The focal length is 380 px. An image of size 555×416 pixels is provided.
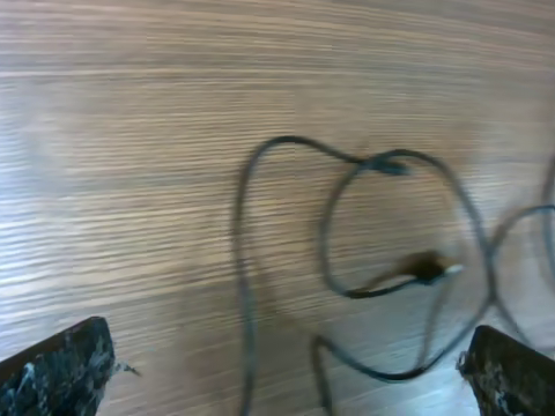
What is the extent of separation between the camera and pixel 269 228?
20.2cm

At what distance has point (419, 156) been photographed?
0.236 meters

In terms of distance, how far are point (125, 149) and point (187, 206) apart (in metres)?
0.039

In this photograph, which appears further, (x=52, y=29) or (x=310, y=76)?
(x=310, y=76)

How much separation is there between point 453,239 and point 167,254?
0.180 metres

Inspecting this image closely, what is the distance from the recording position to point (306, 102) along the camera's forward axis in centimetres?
21.2

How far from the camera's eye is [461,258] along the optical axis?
0.245 metres

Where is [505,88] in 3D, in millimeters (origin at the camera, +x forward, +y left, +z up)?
(264, -166, 87)

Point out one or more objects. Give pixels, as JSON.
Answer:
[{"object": "cable", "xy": [239, 232]}]

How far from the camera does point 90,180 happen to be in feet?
0.574

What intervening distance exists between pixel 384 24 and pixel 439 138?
3.16 inches

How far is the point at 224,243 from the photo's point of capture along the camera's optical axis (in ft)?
0.636

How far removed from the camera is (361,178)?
0.221m

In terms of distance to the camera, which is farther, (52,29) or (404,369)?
(404,369)

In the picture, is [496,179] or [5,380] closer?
[5,380]

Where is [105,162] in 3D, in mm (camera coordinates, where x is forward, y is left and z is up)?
(177, 79, 21)

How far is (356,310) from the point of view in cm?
21.8

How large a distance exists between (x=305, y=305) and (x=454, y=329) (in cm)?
11.0
